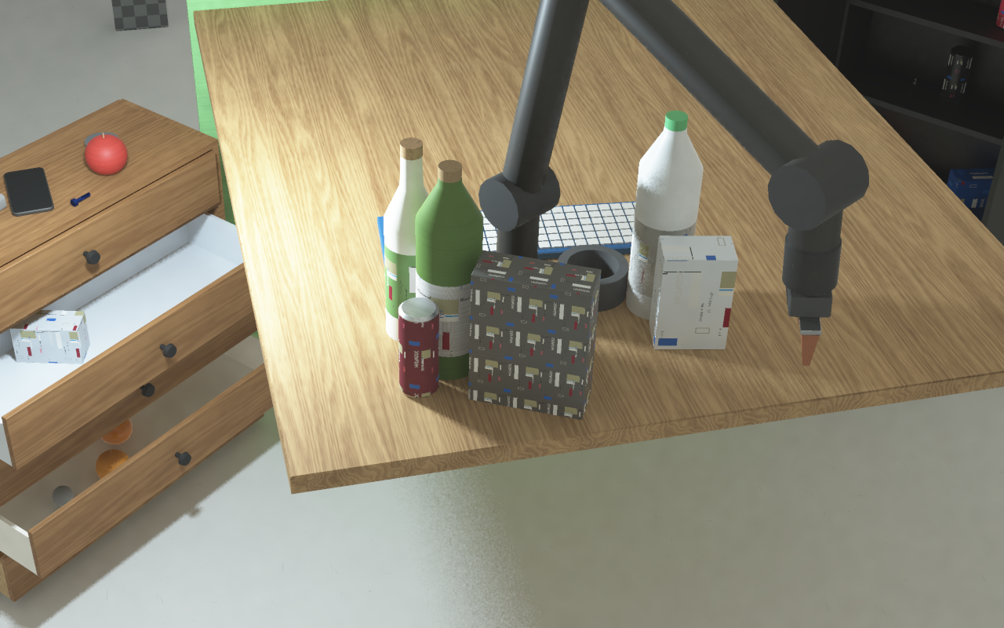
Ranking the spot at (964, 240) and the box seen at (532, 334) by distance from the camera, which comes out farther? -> the spot at (964, 240)
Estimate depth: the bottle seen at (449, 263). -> 6.3 feet
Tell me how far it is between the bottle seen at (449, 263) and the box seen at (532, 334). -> 0.5 feet
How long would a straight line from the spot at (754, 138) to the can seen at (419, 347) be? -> 1.8 feet
